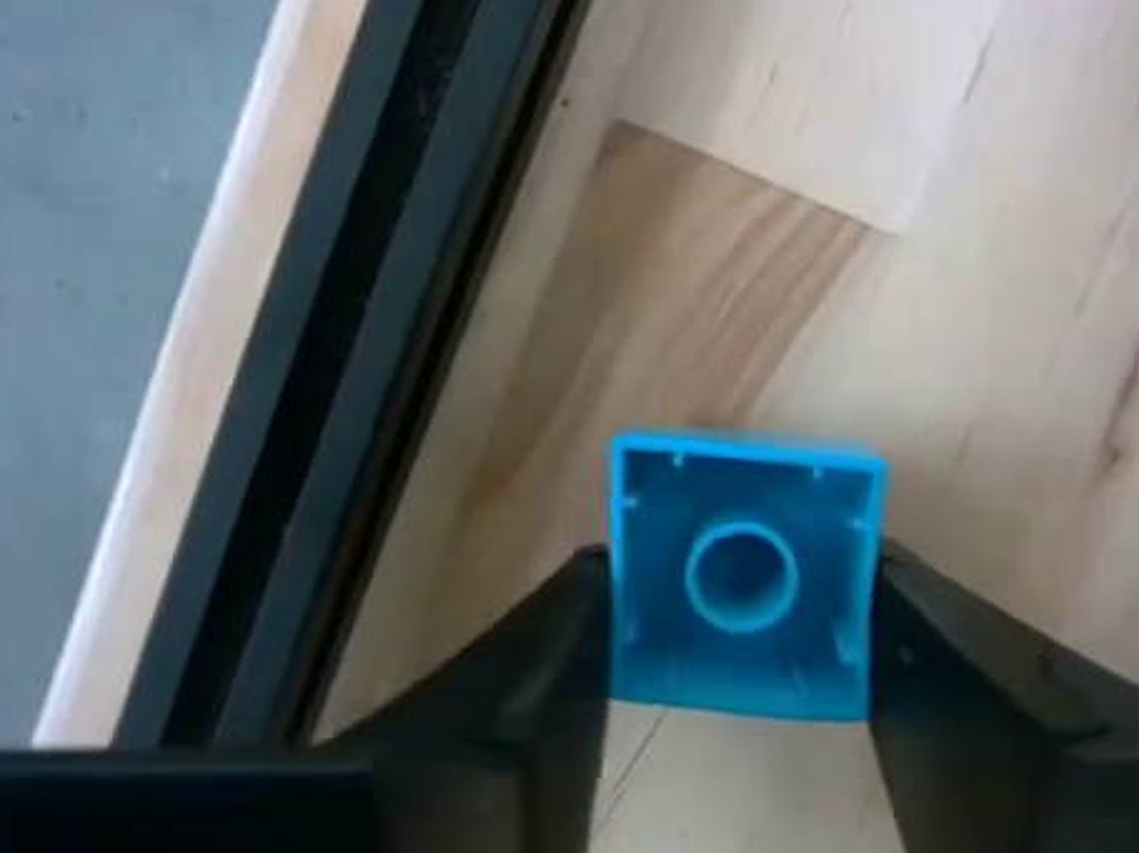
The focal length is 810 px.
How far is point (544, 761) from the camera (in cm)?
6.6
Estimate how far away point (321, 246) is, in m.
0.098
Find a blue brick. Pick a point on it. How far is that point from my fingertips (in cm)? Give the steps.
Where the fingertips would meet: pixel (736, 578), depth ≈ 11.0 cm
Blue brick: pixel (744, 514), depth ≈ 10.0 cm
Ahead = object depth − fingertip depth = 10.0 − 11.0 = -1.0 cm
Right of the fingertips ≈ 0.0 cm
Down from the fingertips ≈ -1.0 cm
Distance = √(ahead² + right² + down²) = √((-1.0)² + 0.0² + (-1.0)²) = 1.4 cm
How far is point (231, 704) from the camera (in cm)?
10.4
